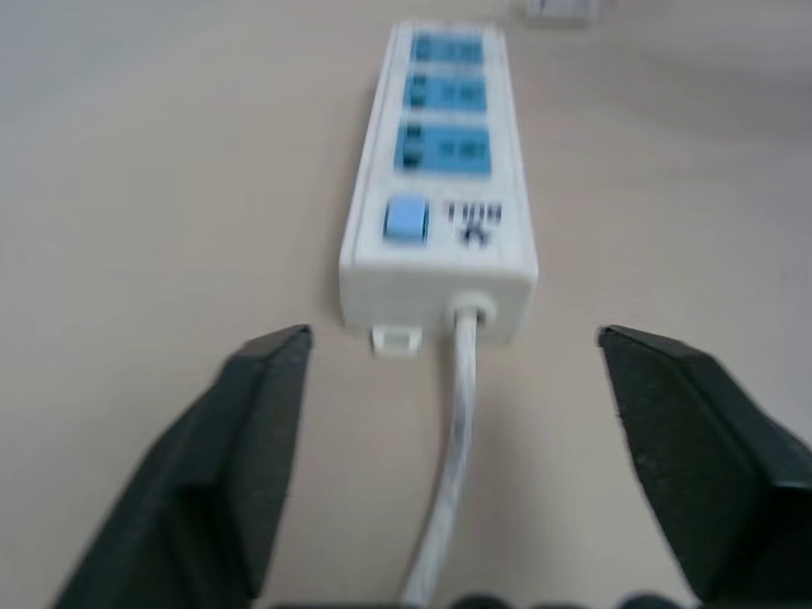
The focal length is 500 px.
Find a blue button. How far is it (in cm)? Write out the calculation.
Position in the image: (406, 220)
Edges: (385, 219), (428, 219)
Apparent size = 428 − 385 = 43 px
Physical size ≈ 1.2 cm
Distance = focal length × physical size ÷ apparent size = 500 × 1.2 ÷ 43 = 14.0 cm
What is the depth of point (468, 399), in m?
0.142
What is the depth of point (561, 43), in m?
0.310
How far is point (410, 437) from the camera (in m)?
0.140
